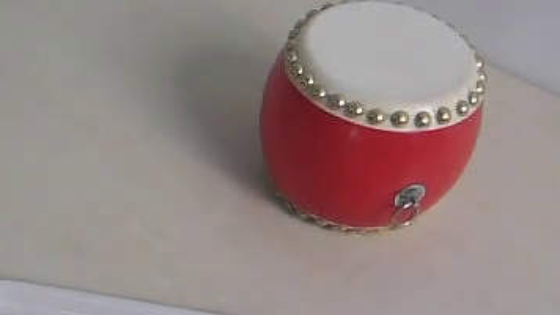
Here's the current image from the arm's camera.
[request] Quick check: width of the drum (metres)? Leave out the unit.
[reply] 0.130
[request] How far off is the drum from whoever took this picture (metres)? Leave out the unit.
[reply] 0.445
